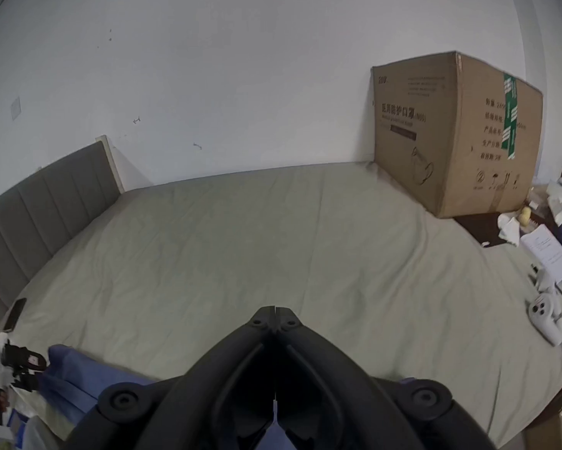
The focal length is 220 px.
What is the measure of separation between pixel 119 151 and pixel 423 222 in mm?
1519

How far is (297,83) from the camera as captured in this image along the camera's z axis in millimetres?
893

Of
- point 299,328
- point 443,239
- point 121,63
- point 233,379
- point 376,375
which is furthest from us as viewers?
point 121,63

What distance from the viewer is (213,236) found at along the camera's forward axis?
60.7 cm

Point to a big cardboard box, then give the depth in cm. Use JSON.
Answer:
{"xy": [457, 137], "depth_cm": 43.5}

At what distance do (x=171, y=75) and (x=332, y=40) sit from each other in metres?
0.81

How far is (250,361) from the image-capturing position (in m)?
0.07

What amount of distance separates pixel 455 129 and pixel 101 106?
164.1cm

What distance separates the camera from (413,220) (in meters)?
0.57

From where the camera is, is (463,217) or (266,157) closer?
(463,217)

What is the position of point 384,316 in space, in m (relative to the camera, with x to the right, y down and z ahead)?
(0.183, 0.160, 0.337)

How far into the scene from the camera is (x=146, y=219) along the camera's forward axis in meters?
0.75

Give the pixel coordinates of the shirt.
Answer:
(79, 372)

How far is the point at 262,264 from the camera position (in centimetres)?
48.8

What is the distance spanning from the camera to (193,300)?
40.7cm

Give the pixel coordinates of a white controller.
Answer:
(546,317)

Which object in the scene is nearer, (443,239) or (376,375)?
(376,375)

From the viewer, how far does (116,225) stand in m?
0.74

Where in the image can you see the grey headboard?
(25, 221)

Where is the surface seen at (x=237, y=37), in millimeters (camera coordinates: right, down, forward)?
(-194, -874, 758)

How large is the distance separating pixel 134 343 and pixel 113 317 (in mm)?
105
